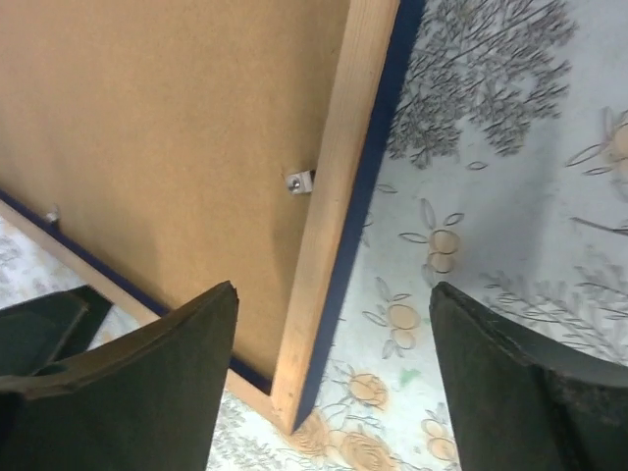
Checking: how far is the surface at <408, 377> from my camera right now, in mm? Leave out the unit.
172
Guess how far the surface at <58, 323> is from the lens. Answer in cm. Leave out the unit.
18.4
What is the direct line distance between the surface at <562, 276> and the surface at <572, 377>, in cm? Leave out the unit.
7.3
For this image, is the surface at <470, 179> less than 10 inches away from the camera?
yes
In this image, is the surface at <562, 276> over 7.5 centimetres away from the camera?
yes
